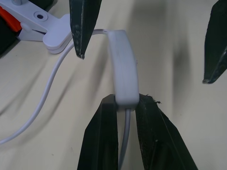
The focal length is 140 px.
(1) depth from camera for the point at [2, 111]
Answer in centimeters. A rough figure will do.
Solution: roughly 16 centimeters
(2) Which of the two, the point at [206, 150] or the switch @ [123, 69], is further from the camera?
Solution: the point at [206, 150]
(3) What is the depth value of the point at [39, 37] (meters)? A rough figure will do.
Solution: roughly 0.21 meters
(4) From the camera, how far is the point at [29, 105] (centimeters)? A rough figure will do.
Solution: roughly 16 centimeters
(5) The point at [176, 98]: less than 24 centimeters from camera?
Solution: yes
